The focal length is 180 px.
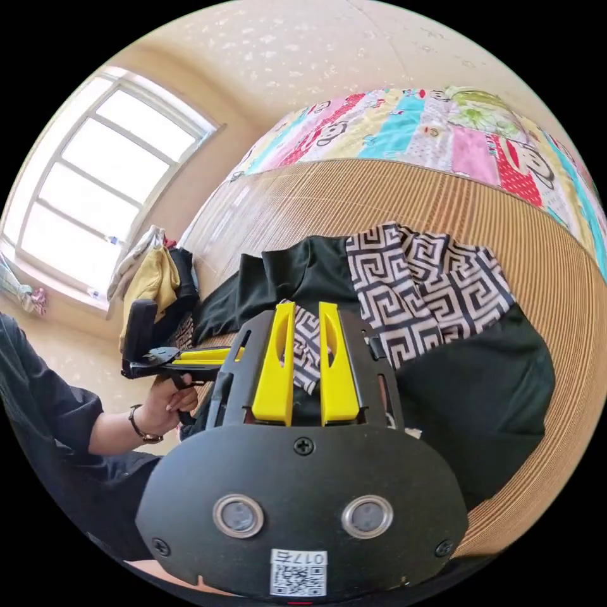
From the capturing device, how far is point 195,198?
46.72 inches

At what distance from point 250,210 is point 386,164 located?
42.9 cm

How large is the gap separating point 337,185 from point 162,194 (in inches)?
60.30

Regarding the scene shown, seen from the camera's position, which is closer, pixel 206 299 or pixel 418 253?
pixel 418 253

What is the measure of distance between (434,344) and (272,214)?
18.53 inches

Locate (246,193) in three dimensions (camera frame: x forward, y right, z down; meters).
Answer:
(0.611, -0.220, -0.474)

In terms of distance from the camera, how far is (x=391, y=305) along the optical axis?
0.720 ft

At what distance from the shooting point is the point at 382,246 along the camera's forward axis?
252 mm

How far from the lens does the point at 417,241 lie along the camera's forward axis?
224mm

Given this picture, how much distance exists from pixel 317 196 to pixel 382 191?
15.4cm

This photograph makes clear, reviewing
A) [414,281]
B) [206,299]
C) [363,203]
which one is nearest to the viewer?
[414,281]

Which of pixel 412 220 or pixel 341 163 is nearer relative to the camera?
pixel 412 220

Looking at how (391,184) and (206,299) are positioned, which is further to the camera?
(206,299)

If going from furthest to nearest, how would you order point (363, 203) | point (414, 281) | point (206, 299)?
point (206, 299) → point (363, 203) → point (414, 281)

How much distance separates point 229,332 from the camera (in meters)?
0.382

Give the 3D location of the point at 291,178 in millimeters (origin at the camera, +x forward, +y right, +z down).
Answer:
(462, -29, -406)

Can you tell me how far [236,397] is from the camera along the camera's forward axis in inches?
2.50

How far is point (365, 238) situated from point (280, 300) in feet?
0.574

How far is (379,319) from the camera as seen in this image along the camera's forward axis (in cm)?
22.3

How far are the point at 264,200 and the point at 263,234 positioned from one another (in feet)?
0.562

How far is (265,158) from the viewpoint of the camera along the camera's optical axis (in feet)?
2.256

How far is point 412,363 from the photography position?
18.1 cm

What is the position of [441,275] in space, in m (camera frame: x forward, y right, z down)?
(0.190, 0.186, -0.046)
